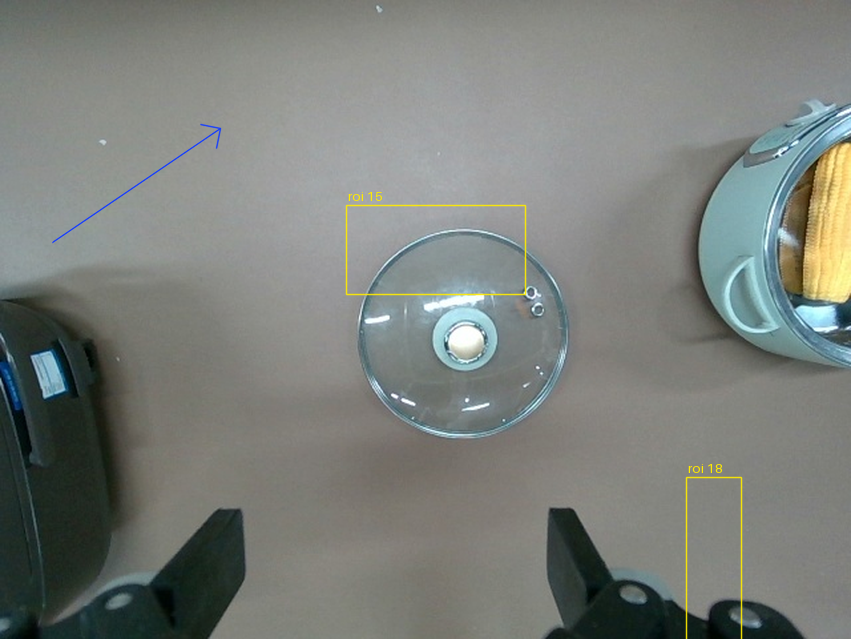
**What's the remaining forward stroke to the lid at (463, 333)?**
15.6 in

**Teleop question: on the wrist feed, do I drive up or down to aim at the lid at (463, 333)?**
up

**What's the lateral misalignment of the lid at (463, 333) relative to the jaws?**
1.8 in right

